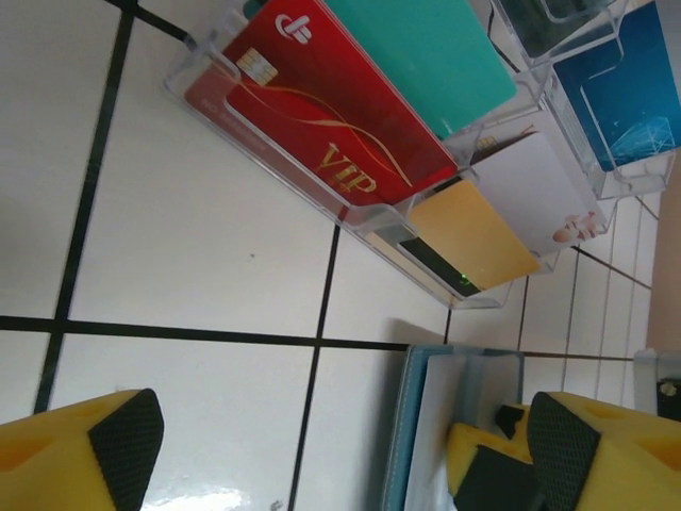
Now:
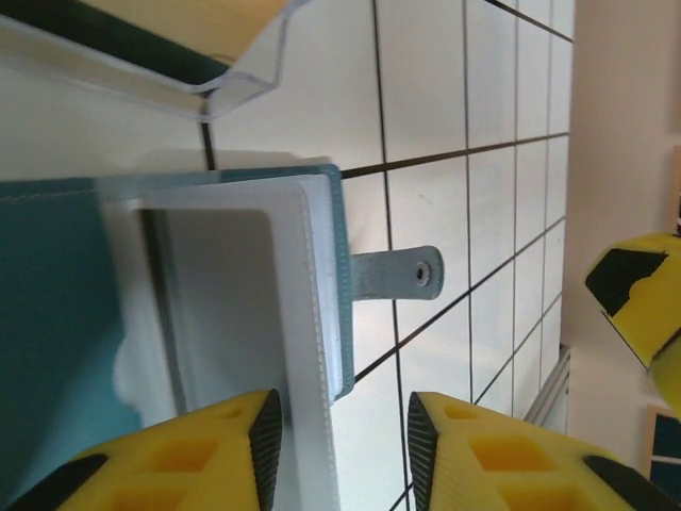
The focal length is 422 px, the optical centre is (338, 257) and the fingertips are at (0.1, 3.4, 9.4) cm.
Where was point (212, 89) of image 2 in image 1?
[465, 298]
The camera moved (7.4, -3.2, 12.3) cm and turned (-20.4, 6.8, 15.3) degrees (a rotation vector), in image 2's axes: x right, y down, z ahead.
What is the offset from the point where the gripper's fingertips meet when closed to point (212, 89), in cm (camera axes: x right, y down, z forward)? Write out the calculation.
In image 1: (465, 298)
Lens distortion: small
With the camera's turn undone = (465, 298) rotated by (20.4, -6.8, -15.3) degrees = (402, 118)
Parallax in x = 402 − 212 = 190 px
Pixels from centre = 402 − 338 = 64 px
Depth = (focal length × move right − pixels from centre × move ahead) ÷ parallax = (422 × 7.4 − 64 × 12.3) ÷ 190 = (3122.8 − 787.2) ÷ 190 = 2335.6 ÷ 190 = 12.3 cm
Right of the camera = (x − centre x) × depth ÷ focal length = (212 − 338) × 12.3 ÷ 422 = -3.7 cm
Down from the camera = (y − centre y) × depth ÷ focal length = (89 − 257) × 12.3 ÷ 422 = -4.9 cm
From the fingertips = (right, down, depth) − fingertips = (-3.7, -4.9, 12.3) − (0.1, 3.4, 9.4) = (-3.8, -8.3, 2.9) cm
Is that point where the fingertips would close? no
